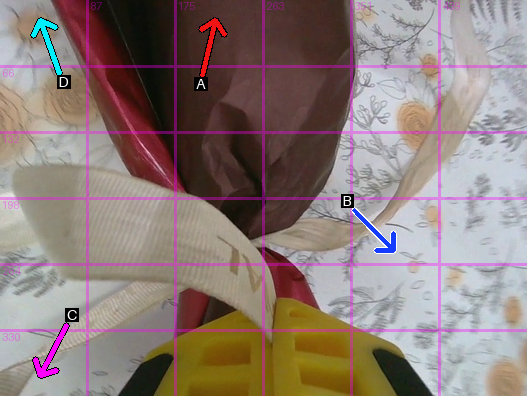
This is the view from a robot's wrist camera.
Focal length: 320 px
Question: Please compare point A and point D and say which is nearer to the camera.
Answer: Point A is closer to the camera.

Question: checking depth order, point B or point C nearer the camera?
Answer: I'd say point C.

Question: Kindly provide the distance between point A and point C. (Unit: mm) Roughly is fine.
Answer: Roughly 156 millimeters.

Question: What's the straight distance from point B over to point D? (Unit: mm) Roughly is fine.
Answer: About 235 millimeters apart.

